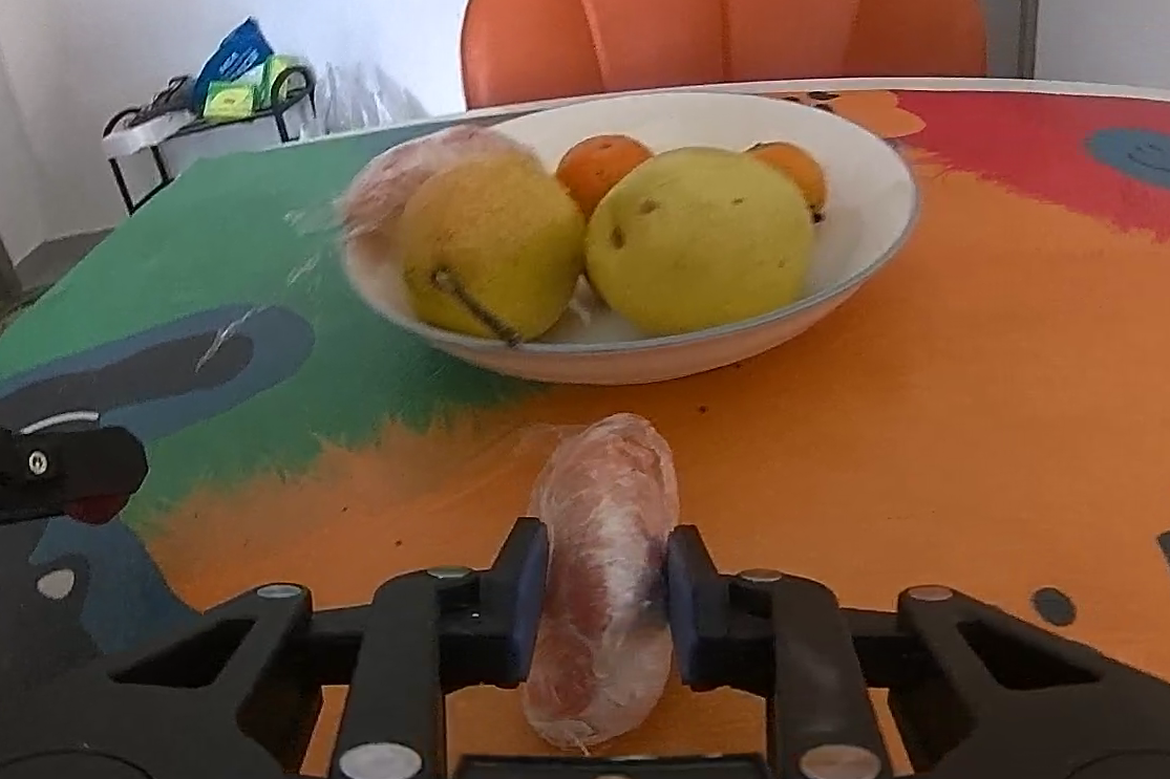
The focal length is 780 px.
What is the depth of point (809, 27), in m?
0.664
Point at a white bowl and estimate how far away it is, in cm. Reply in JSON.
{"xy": [703, 116], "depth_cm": 33.7}
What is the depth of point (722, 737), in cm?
14.3
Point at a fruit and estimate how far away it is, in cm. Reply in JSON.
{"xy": [703, 239], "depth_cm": 19.7}
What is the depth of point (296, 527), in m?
0.209
